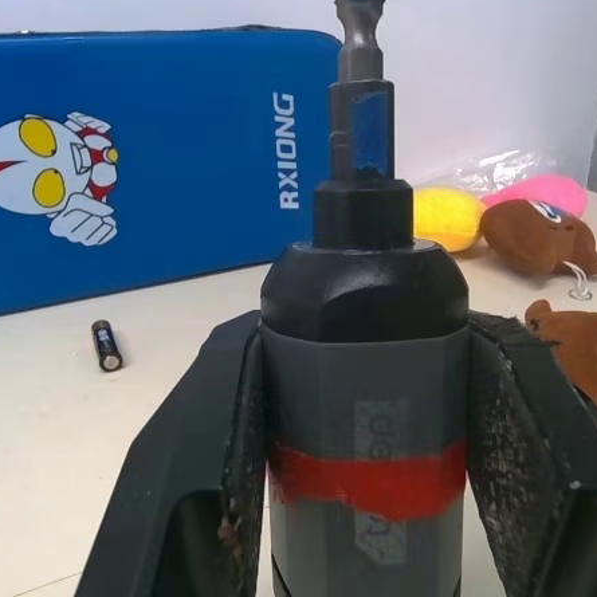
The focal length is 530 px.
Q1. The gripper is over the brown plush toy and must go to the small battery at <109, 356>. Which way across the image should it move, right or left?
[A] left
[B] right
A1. A

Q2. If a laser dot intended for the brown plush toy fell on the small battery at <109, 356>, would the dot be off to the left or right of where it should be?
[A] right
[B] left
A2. B

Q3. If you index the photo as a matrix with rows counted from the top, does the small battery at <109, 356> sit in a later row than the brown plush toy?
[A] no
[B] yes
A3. B

